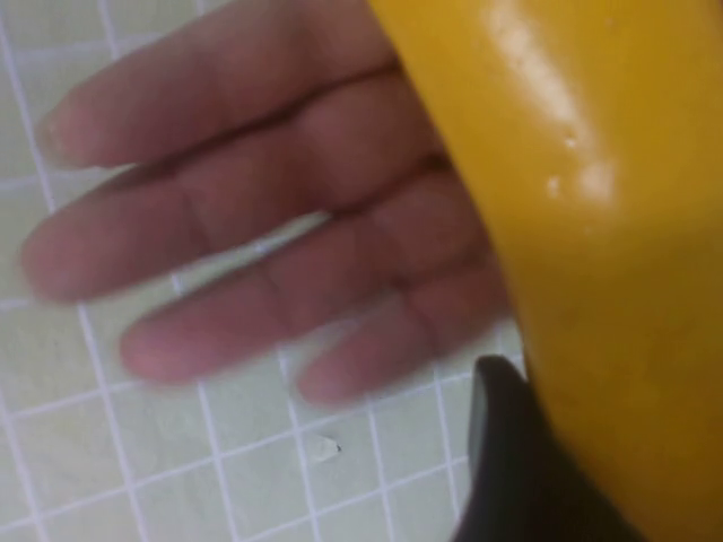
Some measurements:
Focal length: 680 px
[request] Point [62, 19] closer than 40 cm to the lens?
Options: No | Yes
[reply] Yes
[request] Point [88, 454] closer than 10 cm to the lens?
Options: Yes | No
[reply] No
[request] Point [116, 512] closer than 16 cm to the lens?
Options: No | Yes
[reply] No
[request] Point [55, 500] closer than 10 cm to the lens?
Options: Yes | No
[reply] No
[request] Point [444, 442] closer than 30 cm to the lens?
Options: No | Yes
[reply] No
[request] Point [214, 519] closer than 17 cm to the lens?
Options: No | Yes
[reply] No
